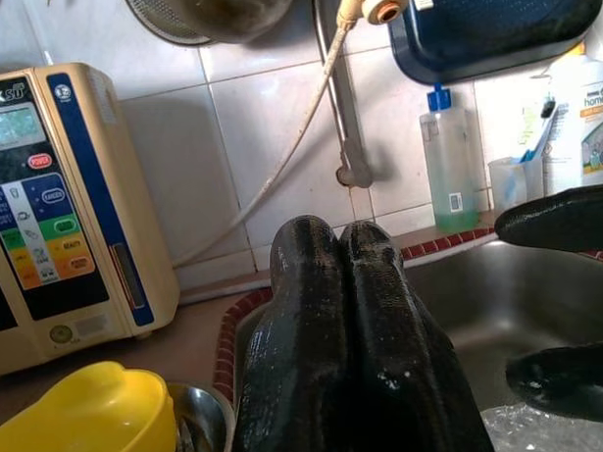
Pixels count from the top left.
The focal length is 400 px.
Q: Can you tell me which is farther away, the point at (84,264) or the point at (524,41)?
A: the point at (524,41)
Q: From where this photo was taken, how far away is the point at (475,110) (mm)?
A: 597 mm
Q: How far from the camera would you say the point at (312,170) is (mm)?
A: 575 mm
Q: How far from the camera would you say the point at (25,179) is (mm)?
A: 362 mm
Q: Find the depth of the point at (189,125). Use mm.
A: 541 mm
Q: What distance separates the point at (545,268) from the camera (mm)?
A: 482 mm
